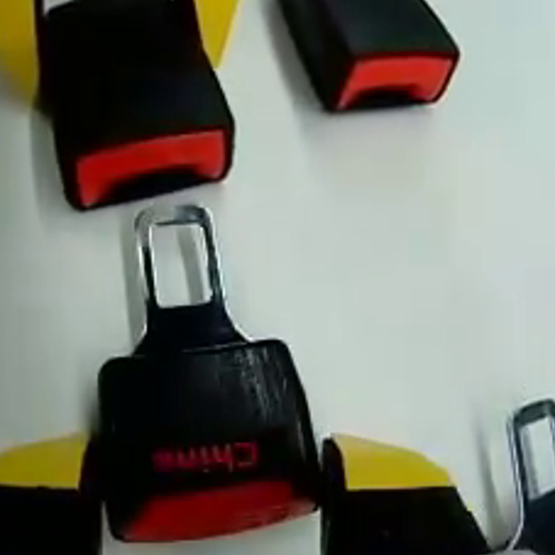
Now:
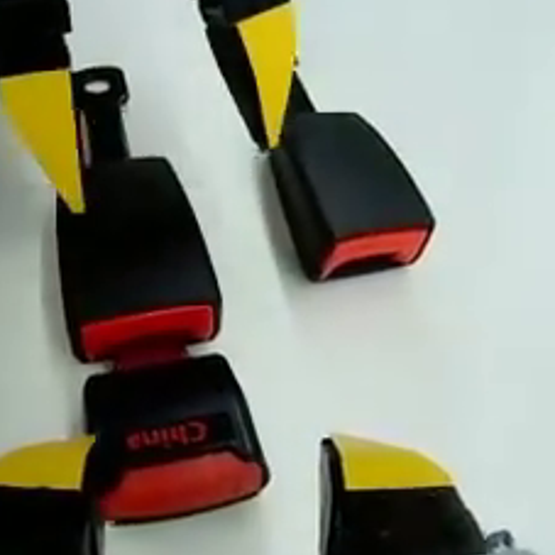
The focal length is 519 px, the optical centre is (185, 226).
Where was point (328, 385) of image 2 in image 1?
[349, 225]
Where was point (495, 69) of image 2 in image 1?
out of view
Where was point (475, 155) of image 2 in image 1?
[491, 14]
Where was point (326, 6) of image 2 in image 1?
out of view
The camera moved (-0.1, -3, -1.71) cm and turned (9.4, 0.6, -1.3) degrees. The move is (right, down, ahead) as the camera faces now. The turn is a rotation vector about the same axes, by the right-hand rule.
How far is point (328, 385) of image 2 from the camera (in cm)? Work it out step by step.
Same point in image 1: (349, 225)
Lens distortion: too large to triangulate
Depth ≈ 17.5 cm
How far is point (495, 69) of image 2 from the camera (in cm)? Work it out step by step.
Same point in image 1: out of view, so can't triangulate
Depth ≈ 29.6 cm
